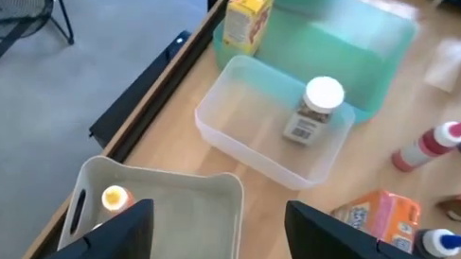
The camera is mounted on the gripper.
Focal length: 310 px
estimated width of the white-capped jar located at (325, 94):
0.041 metres
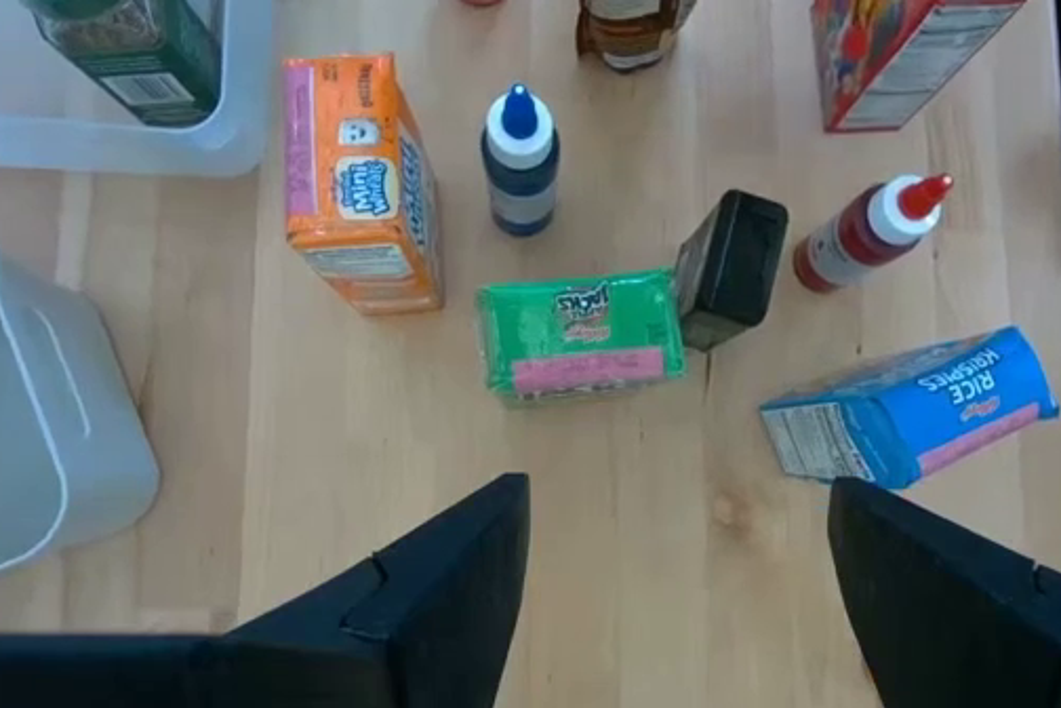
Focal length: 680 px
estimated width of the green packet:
0.041 metres
